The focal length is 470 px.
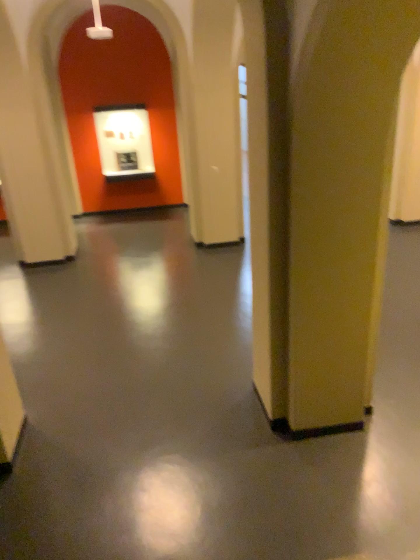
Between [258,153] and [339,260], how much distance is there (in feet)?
2.81

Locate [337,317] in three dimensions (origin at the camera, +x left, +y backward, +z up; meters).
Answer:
(-0.87, -3.17, -0.29)

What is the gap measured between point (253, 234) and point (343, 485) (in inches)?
68.3

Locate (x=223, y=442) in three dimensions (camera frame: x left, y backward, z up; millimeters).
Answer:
(-104, -3441, -1237)

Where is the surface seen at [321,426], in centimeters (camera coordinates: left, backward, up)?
(-84, -351, -115)

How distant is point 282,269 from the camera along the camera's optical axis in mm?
3105

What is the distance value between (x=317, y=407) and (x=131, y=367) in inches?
70.4

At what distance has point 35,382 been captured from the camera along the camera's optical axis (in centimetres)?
425

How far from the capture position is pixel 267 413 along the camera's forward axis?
359cm

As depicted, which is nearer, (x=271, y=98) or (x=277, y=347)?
(x=271, y=98)

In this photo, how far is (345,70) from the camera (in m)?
2.42

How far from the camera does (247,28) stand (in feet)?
8.86

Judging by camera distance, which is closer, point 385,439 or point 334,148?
point 334,148

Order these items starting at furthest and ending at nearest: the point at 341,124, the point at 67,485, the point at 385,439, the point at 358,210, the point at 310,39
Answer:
1. the point at 385,439
2. the point at 67,485
3. the point at 358,210
4. the point at 341,124
5. the point at 310,39

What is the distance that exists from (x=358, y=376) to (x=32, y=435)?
2.51 metres

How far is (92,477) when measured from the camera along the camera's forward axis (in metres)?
3.21

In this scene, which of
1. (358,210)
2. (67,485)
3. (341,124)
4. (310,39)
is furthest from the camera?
(67,485)

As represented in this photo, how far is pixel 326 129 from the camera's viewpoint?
2635 millimetres

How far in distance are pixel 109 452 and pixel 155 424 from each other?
415 millimetres

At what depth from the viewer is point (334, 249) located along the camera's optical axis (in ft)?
9.73

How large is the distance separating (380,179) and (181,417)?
90.5 inches

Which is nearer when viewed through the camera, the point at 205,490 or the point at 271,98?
the point at 271,98

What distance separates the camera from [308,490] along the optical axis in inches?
118
